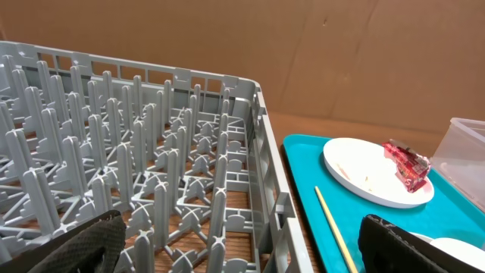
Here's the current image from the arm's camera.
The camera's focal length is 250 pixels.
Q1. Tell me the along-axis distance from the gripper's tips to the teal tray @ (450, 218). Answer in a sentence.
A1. Counting only the direction the gripper points, the teal tray @ (450, 218) is ahead of the jaw tips by 21.7 centimeters.

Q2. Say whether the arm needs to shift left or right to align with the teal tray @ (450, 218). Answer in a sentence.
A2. The lateral correction needed for the teal tray @ (450, 218) is to the right.

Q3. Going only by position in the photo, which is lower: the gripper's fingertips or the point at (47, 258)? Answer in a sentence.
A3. In the photo, the point at (47, 258) appears lower than the gripper's fingertips.

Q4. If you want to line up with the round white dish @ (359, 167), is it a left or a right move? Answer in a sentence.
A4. The round white dish @ (359, 167) is positioned to the gripper's right.

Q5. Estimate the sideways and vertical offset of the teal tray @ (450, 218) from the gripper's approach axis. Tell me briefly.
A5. You'd move 32.5 centimeters right and 21.0 centimeters down.

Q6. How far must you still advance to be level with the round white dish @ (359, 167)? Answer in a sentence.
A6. The approach-axis offset between the TCP and the round white dish @ (359, 167) is 31.4 centimeters.

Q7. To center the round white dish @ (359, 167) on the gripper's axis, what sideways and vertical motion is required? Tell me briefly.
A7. It's 21.5 centimeters right and 17.8 centimeters down.

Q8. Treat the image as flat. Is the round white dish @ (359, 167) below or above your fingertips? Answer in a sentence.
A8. The round white dish @ (359, 167) appears above the fingertips in the image.

